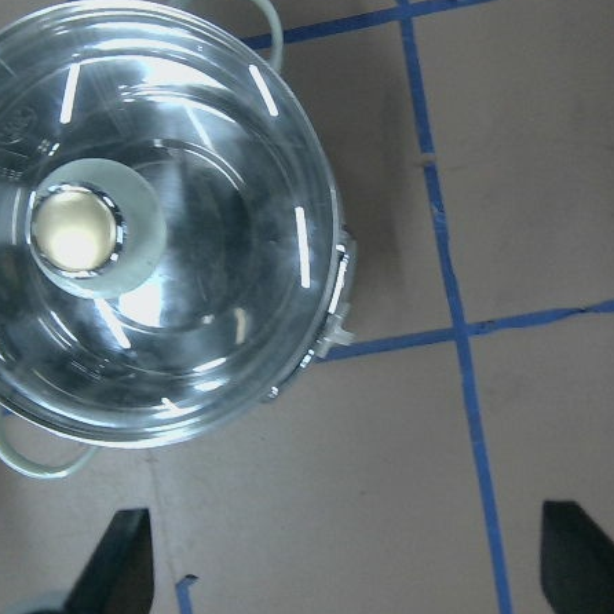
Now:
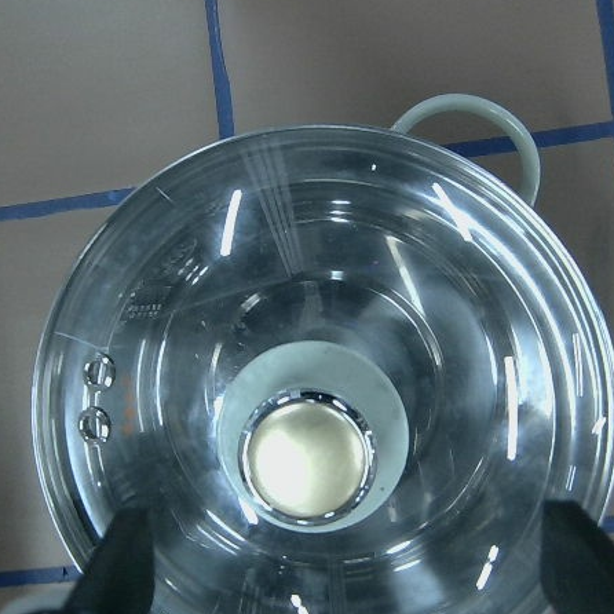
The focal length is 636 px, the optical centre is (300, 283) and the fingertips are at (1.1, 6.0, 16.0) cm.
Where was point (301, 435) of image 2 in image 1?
[71, 211]
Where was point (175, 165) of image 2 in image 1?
[1, 34]
